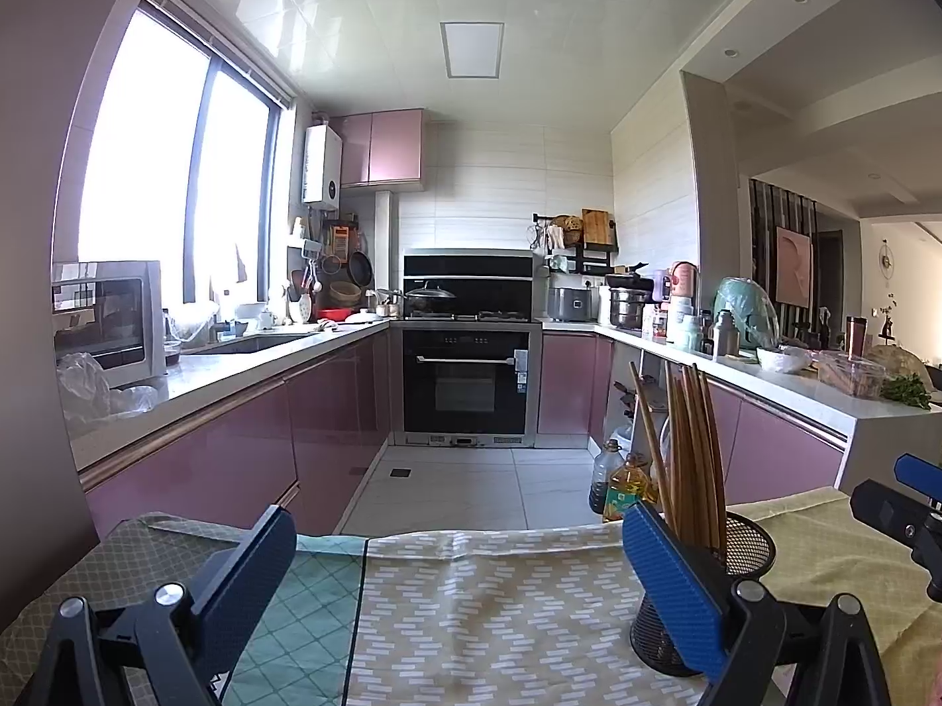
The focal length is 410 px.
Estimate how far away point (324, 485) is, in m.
1.376
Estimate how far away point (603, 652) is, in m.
0.241
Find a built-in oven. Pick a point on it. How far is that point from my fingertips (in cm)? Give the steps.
Where the fingertips would meet: pixel (457, 497), depth ≈ 13.1 cm
Built-in oven: pixel (468, 385), depth ≈ 246.3 cm
Forward = object depth - fingertip depth = 246.3 - 13.1 = 233.2 cm
Right of the fingertips ≈ 6.1 cm
Down from the fingertips ≈ -7.1 cm
Distance = √(forward² + right² + down²) = √(233.2² + 6.1² + (-7.1)²) = 233.4 cm
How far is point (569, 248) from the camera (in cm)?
271.4
